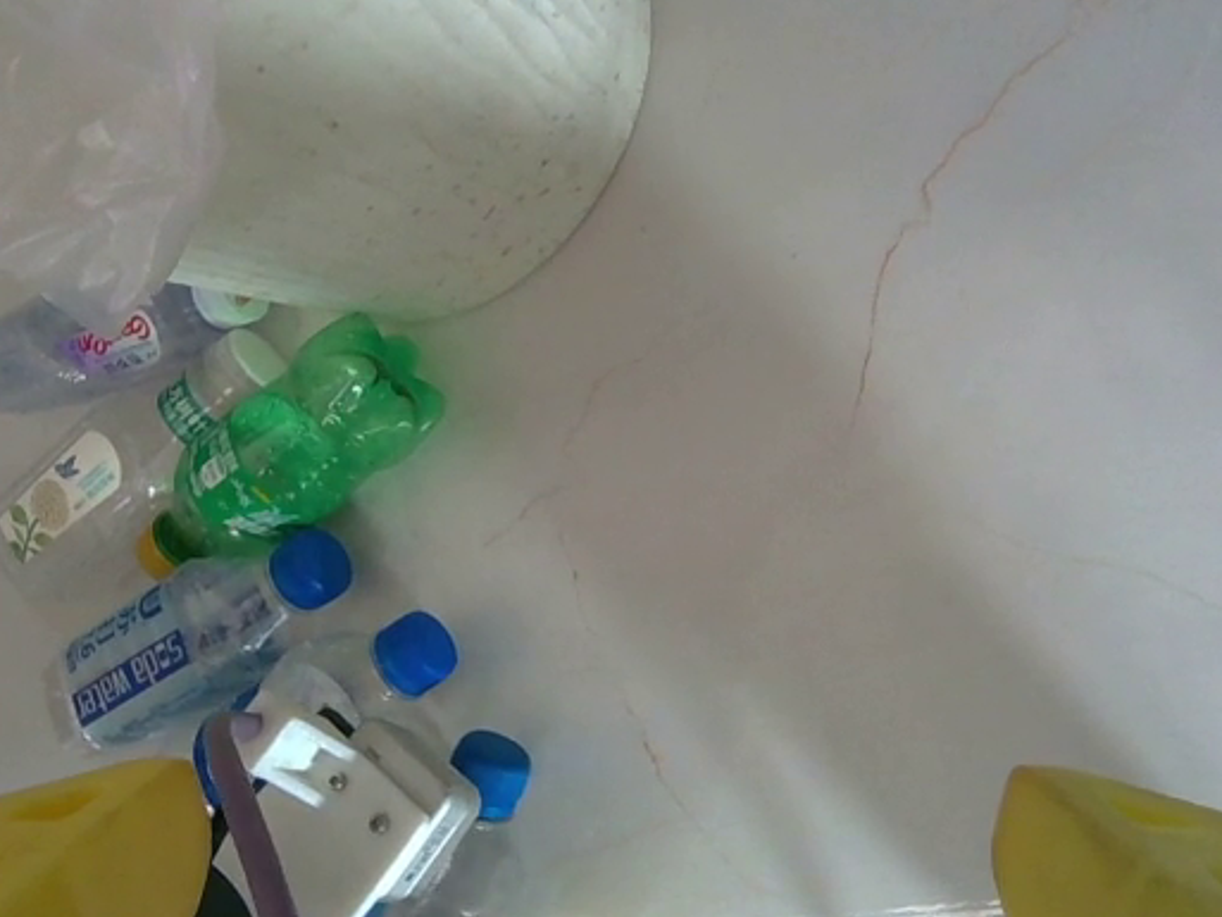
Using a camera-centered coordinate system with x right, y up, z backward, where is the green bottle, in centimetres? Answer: [-9.2, 2.5, -36.4]
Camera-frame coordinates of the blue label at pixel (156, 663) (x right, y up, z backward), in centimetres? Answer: [-18.4, -8.0, -39.6]
